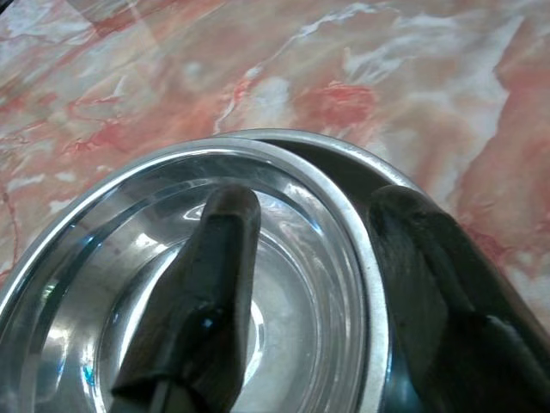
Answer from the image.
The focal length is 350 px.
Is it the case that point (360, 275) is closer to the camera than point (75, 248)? Yes
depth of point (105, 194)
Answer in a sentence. Point (105, 194) has a depth from the camera of 14.9 centimetres.
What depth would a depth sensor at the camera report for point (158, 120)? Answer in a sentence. Point (158, 120) lies at roughly 25.3 centimetres from the camera.
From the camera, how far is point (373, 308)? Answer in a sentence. Point (373, 308) appears at a camera distance of 8.3 centimetres.
